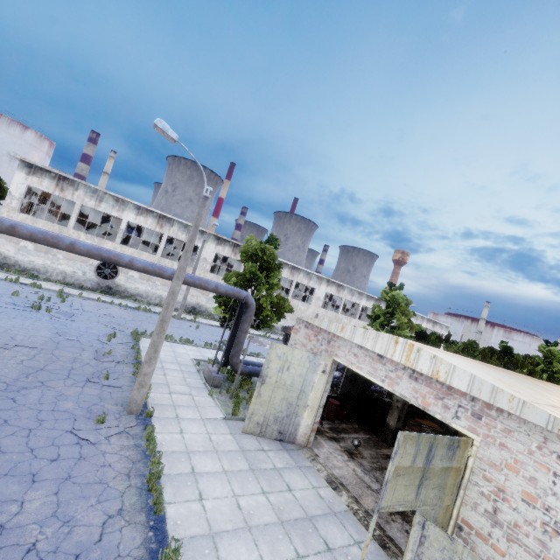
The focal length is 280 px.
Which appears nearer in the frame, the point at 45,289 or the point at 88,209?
the point at 45,289

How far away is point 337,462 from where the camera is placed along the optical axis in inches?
449

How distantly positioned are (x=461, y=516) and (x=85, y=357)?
15.6m

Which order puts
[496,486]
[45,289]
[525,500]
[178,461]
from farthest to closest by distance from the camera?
[45,289], [178,461], [496,486], [525,500]

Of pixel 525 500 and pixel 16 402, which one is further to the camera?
pixel 16 402

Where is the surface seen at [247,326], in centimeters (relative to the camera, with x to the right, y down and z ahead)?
(-183, 261, 1559)

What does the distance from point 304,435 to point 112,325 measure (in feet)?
50.5

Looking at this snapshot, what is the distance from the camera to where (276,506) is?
26.9ft

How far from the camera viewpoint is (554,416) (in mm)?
5883

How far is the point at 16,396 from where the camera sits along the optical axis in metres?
9.23

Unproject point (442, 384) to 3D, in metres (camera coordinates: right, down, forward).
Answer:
(4.69, 3.02, 8.09)

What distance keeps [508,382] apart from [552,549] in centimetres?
396

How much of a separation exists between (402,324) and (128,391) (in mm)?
21285

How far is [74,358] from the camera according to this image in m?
13.2

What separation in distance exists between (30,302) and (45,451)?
52.2ft

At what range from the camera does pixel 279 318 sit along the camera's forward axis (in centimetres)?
1794

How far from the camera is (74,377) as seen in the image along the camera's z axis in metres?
11.5

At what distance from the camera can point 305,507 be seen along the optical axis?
8.54m

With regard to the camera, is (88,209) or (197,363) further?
(88,209)

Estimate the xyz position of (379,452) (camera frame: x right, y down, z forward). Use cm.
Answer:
(477, 830, 1345)

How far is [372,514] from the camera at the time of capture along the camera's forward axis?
903cm

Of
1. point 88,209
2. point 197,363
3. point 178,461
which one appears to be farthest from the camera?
point 88,209

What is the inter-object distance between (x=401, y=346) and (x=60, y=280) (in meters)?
30.8
